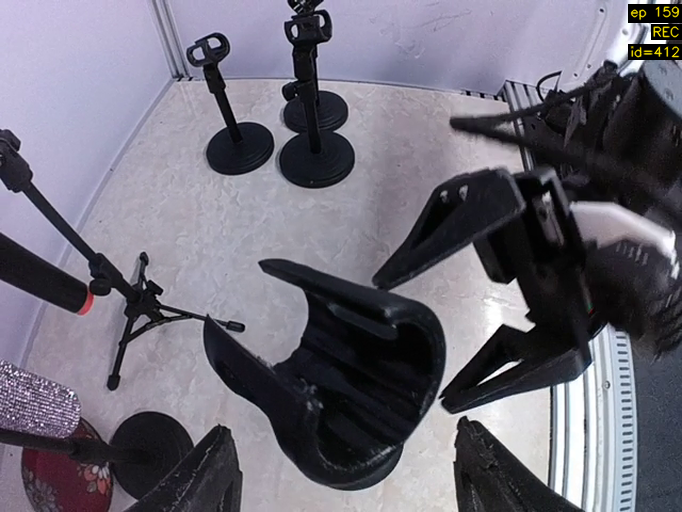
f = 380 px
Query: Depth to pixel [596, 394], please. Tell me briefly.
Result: The range from the camera to pixel [596, 394] is 0.371 m.
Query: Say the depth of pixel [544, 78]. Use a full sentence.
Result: In this image, the depth of pixel [544, 78] is roughly 0.664 m.
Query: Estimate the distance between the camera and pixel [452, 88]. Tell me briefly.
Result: The z-distance from the camera to pixel [452, 88] is 0.741 m.
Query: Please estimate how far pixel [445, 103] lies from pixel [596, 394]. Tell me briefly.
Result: From pixel [445, 103] to pixel [596, 394] it is 0.542 m.
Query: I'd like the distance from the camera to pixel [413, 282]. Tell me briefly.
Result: The range from the camera to pixel [413, 282] is 0.458 m.
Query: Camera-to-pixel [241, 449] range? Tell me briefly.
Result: Pixel [241, 449] is at a depth of 0.360 m.
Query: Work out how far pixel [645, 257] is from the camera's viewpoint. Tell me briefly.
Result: In camera coordinates, pixel [645, 257] has a depth of 0.111 m.
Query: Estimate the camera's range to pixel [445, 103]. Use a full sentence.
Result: The distance from the camera to pixel [445, 103] comes out to 0.643 m.
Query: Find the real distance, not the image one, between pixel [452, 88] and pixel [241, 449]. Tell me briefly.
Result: The 3D distance between pixel [452, 88] and pixel [241, 449] comes to 0.770 m.
